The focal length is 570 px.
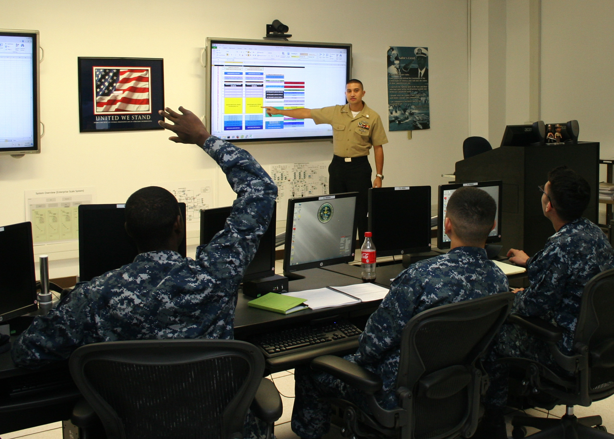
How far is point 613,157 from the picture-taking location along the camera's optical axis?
5.36m

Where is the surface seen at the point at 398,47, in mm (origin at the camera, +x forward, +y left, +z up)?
(5809, -937, 1759)

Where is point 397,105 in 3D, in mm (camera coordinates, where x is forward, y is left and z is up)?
(5852, -929, 1170)

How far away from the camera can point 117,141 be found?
4.56 metres

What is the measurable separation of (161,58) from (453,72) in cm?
324

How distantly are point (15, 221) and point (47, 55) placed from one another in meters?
1.27

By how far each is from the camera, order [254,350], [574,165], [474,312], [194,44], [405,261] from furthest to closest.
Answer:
[194,44]
[574,165]
[405,261]
[474,312]
[254,350]

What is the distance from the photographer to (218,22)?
487cm

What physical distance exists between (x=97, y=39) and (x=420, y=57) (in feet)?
10.6

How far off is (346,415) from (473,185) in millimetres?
1720

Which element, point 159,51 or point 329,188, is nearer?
point 159,51

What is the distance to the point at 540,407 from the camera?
251 cm

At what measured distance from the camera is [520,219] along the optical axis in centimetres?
385

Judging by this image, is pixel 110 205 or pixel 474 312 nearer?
pixel 474 312

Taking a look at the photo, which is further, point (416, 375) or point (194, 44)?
point (194, 44)

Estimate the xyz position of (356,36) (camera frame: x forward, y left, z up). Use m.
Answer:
(5.57, -0.49, 1.80)

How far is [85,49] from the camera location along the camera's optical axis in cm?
435

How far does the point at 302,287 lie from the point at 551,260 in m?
1.07

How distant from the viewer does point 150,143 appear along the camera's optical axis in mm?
4695

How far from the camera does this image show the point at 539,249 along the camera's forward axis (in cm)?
393

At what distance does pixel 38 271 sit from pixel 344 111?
2.95 m

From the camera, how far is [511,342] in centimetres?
237

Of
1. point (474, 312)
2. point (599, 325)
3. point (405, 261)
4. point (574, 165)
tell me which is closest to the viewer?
point (474, 312)
